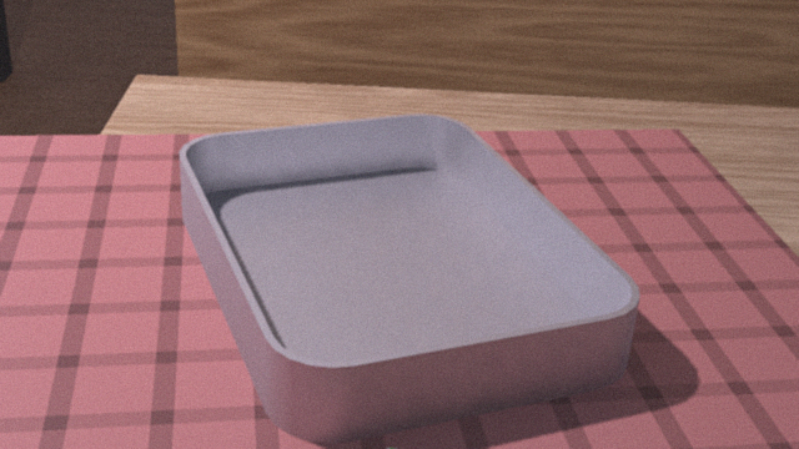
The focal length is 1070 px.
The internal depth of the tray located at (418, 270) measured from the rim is 0.037 m.
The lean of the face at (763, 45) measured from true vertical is 0 degrees.
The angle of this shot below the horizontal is 28 degrees.
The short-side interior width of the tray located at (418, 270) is 0.174 m.
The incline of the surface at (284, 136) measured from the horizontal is 90 degrees.
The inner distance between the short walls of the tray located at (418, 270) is 0.239 m.
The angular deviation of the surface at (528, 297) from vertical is 90 degrees.
